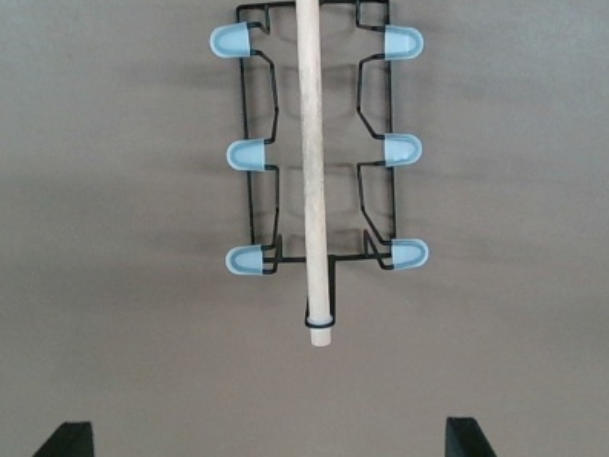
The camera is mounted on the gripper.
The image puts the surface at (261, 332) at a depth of 57 cm.
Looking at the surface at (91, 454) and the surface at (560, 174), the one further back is the surface at (560, 174).
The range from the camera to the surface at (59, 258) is 56 cm.
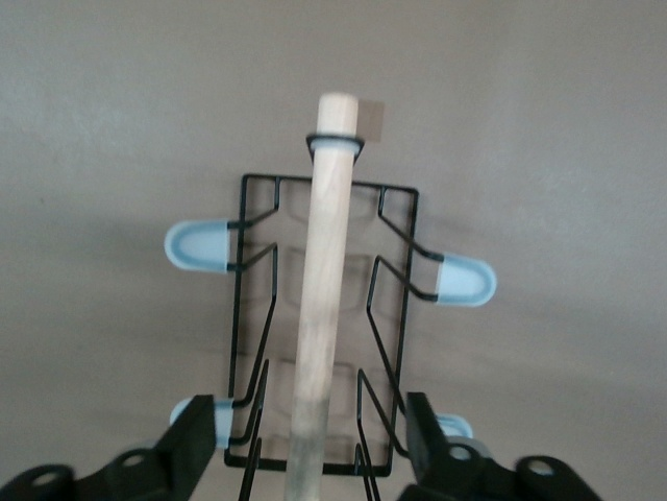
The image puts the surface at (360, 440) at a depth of 32 cm.
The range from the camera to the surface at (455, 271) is 17 cm.
